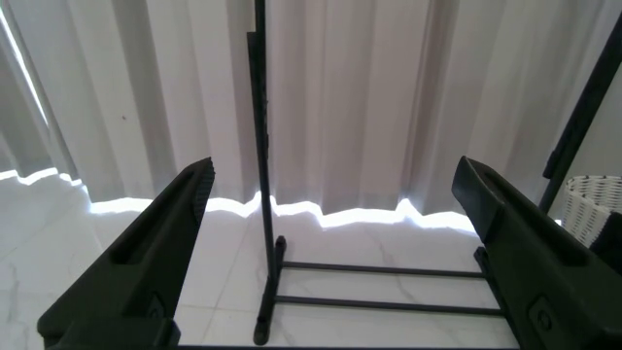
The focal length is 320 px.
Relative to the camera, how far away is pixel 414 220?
130.3 centimetres

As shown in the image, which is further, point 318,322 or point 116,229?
point 116,229

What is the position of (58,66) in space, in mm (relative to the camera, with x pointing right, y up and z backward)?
(-935, 419, -1204)

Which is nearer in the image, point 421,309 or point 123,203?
point 421,309

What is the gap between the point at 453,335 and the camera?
2.891 feet

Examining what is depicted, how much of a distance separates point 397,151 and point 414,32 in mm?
433

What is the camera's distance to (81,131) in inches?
52.57

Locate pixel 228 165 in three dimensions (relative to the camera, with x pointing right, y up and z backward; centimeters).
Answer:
(-31.9, 4.5, -133.1)

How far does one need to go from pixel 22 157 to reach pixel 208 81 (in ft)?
3.38

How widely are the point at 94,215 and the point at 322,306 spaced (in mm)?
993

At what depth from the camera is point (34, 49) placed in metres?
1.19

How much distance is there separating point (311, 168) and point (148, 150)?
689 mm

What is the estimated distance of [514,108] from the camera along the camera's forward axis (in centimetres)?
110.5

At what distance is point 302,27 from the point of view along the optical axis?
105.4cm

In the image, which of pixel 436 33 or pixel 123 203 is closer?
pixel 436 33

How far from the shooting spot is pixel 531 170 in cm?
122.5

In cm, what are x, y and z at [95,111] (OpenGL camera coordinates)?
(-85.0, 26.6, -128.8)

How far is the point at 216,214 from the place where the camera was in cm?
131.0

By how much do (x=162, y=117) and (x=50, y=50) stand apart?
445 millimetres

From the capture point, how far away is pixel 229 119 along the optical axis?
1221mm

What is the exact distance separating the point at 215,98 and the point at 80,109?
1.907 feet
